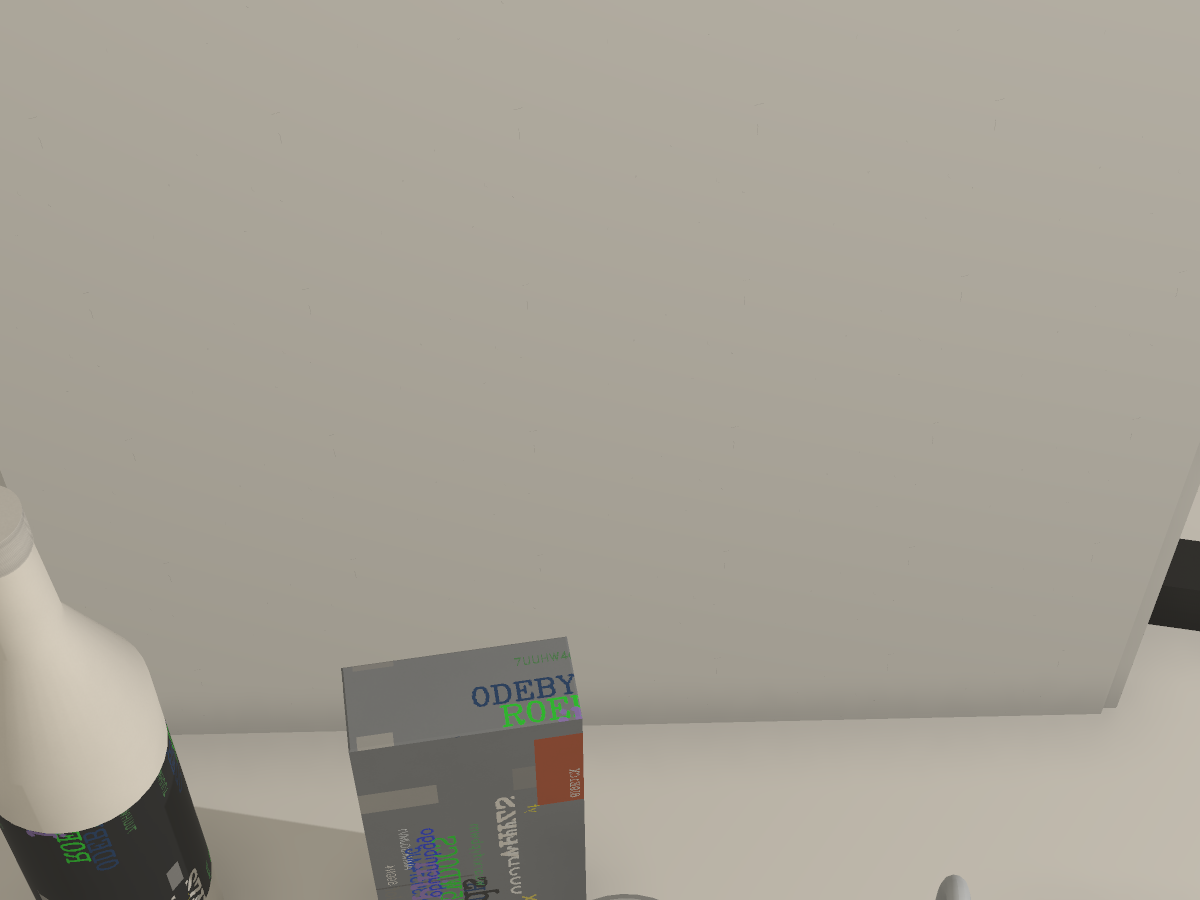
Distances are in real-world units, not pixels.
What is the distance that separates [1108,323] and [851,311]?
0.337ft

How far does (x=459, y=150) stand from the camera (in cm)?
65.2

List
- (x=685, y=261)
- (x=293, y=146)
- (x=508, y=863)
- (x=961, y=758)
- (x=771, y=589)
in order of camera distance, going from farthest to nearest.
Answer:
(x=961, y=758) > (x=771, y=589) > (x=508, y=863) > (x=685, y=261) > (x=293, y=146)

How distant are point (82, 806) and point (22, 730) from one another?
0.150 ft

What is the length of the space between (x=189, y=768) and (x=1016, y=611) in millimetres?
413

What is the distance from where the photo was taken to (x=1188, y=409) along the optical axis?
0.764m

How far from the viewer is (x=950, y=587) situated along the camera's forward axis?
0.853 metres

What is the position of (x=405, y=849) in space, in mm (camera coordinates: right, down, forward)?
(-81, 166, 766)

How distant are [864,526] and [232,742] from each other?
34.2cm

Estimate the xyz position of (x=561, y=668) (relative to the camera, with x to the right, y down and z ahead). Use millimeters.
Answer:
(-15, 86, 728)

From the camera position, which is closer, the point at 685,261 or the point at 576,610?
the point at 685,261

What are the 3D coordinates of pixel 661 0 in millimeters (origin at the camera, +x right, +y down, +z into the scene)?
(20, -148, 606)

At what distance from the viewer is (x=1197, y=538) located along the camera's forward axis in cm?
101.2

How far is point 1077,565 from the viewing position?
0.843 m

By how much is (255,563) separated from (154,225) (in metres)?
0.203

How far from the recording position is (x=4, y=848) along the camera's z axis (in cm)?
88.9

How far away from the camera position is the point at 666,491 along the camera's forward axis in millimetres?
796

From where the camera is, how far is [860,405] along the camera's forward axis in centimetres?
75.7

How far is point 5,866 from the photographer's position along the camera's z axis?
883 millimetres

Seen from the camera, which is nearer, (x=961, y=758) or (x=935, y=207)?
(x=935, y=207)

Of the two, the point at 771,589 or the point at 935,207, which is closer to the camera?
the point at 935,207

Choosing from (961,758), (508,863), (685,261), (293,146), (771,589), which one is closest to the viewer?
(293,146)

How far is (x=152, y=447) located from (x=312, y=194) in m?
0.159
